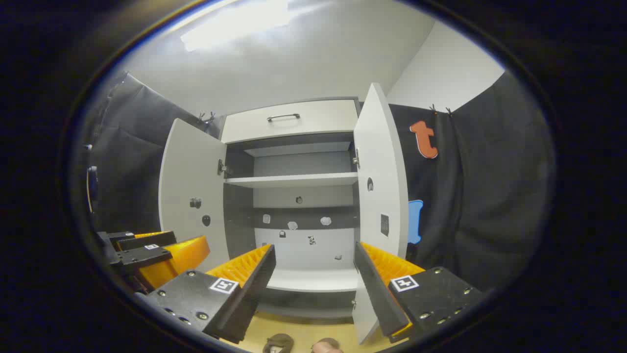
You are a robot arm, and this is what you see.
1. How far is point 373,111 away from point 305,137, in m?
0.295 m
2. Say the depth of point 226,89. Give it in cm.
That's 150.5 cm.
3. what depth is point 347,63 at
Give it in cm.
Roughly 151.6 cm.
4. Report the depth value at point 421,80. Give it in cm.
It's roughly 115.1 cm from the lens.
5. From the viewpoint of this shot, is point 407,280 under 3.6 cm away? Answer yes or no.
No
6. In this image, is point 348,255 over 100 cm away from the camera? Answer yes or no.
No
